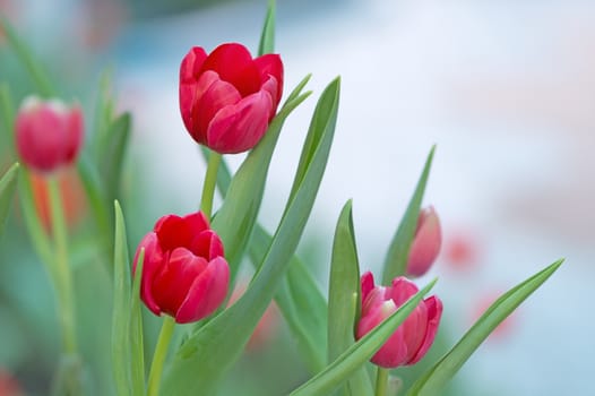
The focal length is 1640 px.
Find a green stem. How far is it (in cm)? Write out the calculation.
Location: (61, 266)
Endpoints: (54, 175), (72, 354)
Apparent size = √((72 - 54)² + (354 - 175)²) = 180 px
True size ≈ 13.1 cm
Distance from the camera = focal length × true size / apparent size = 1640 × 13.1 / 180 = 119.4 cm
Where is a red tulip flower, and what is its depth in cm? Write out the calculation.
Location: (229, 96)
Endpoints: (210, 148), (244, 48)
Apparent size = √((244 - 210)² + (148 - 48)²) = 106 px
True size ≈ 5.6 cm
Distance from the camera = focal length × true size / apparent size = 1640 × 5.6 / 106 = 86.6 cm
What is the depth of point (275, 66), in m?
0.870
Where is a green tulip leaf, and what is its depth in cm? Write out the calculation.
Location: (291, 293)
Endpoints: (205, 148), (325, 363)
Apparent size = √((325 - 205)² + (363 - 148)²) = 246 px
True size ≈ 14.8 cm
Distance from the camera = focal length × true size / apparent size = 1640 × 14.8 / 246 = 98.7 cm
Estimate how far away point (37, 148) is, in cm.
121.8
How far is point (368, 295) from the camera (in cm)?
88.5
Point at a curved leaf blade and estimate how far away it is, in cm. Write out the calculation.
Location: (406, 229)
Endpoints: (388, 283), (434, 146)
Apparent size = √((434 - 388)² + (283 - 146)²) = 145 px
True size ≈ 8.5 cm
Distance from the camera = focal length × true size / apparent size = 1640 × 8.5 / 145 = 96.1 cm
